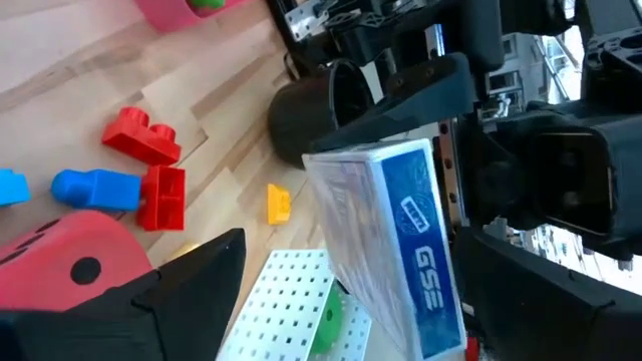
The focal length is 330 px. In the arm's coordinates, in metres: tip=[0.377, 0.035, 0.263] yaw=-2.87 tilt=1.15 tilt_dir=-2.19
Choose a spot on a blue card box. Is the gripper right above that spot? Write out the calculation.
Blue card box: pixel (401, 241)
Spot straight below the gripper: (353, 240)
Gap right in the picture ≈ -0.008 m, ignoring height (the point only appears right of the landing spot because of the viewpoint)
Gap up in the picture ≈ -0.001 m
Picture right, in the arm's axes = (cos(yaw), sin(yaw)) = (cos(-2.87), sin(-2.87)) = (-0.963, -0.268)
Picture up, in the arm's axes = (-sin(yaw), cos(yaw)) = (0.268, -0.963)
Move = gap right · picture right + gap up · picture up = -0.008 · (-0.963, -0.268) + (-0.001) · (0.268, -0.963) = (0.007, 0.003) m
New position = tip + move = (0.377, 0.035) + (0.007, 0.003) = (0.384, 0.038) m
Distance to move = √(0.007² + 0.003²) = 0.008 m
Lined up (within 0.02 m)? 0.008 < 0.02, so yes
